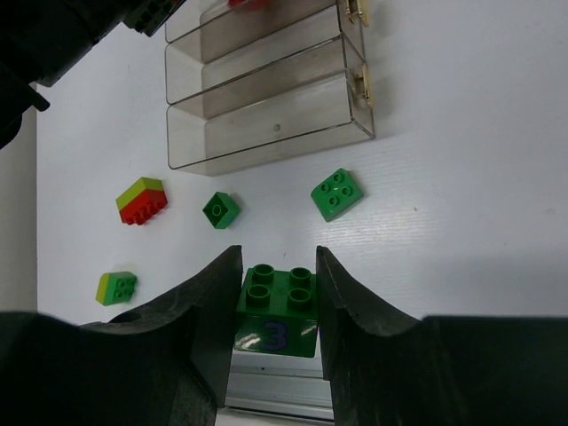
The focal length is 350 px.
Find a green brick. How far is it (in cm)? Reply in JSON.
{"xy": [277, 306], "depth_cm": 13.0}
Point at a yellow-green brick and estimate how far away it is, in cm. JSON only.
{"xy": [145, 184], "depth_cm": 46.8}
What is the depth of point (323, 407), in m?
0.355
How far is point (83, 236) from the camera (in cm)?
58.3
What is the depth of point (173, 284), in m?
0.467
